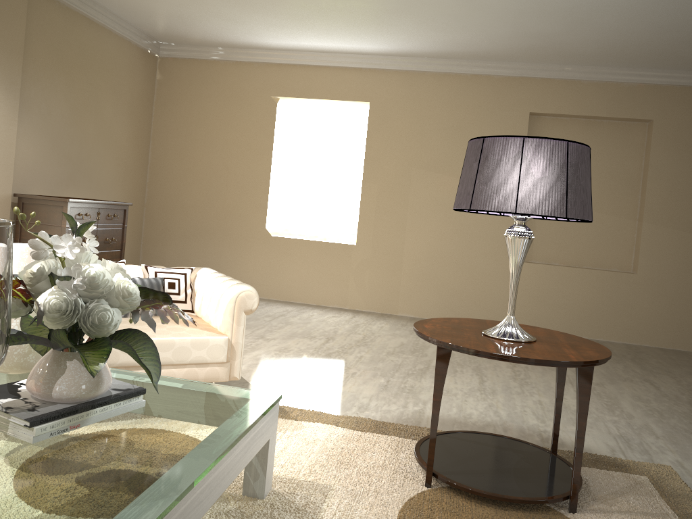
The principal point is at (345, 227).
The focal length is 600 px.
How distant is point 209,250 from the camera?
5864 millimetres

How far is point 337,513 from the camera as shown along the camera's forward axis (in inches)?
68.6

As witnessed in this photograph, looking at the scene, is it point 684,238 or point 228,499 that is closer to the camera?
point 228,499

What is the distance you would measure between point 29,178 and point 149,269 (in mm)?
2168

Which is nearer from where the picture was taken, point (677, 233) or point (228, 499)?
point (228, 499)

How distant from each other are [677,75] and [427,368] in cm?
348

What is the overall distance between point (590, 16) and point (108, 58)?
3.85m

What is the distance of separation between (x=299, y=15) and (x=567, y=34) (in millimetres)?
2017

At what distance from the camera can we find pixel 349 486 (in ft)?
6.31

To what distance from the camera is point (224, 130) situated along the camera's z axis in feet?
19.1

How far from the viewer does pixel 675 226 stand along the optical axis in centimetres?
512

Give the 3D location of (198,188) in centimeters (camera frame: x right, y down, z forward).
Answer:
(-145, -38, 588)

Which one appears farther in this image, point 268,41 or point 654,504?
point 268,41

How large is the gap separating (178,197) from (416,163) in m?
2.36

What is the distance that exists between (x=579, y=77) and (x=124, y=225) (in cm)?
405

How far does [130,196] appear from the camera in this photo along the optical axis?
5.70 metres

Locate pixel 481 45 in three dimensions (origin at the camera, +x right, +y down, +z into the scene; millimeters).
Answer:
(1114, -1495, 4921)

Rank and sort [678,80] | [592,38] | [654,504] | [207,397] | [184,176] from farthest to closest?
1. [207,397]
2. [184,176]
3. [678,80]
4. [592,38]
5. [654,504]

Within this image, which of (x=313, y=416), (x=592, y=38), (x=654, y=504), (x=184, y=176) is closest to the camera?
(x=654, y=504)

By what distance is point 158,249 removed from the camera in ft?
19.6

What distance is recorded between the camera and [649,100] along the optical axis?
515 cm

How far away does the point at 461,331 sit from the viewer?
2.13m

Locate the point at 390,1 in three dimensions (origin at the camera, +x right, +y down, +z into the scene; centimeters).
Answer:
(30, -156, 411)
